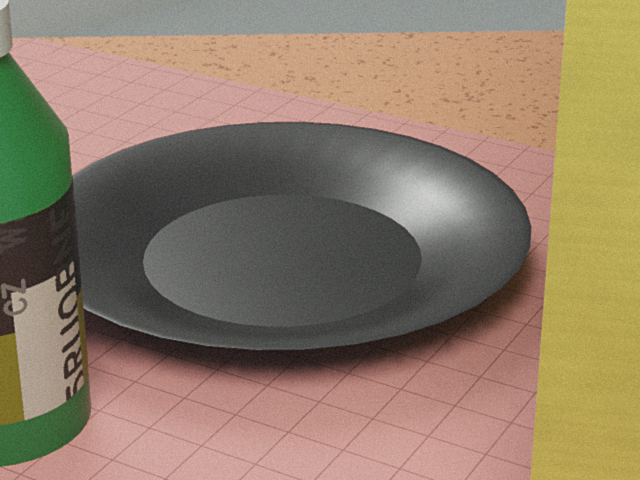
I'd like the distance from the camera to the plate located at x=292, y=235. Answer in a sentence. Its depth is about 588 mm.
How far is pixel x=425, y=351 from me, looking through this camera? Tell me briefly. Roughly 522 mm.
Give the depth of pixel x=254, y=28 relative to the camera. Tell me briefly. Close to 3480 mm.
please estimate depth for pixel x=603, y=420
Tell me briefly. About 396 mm from the camera.
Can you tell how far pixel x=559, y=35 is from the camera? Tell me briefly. About 794 mm from the camera.
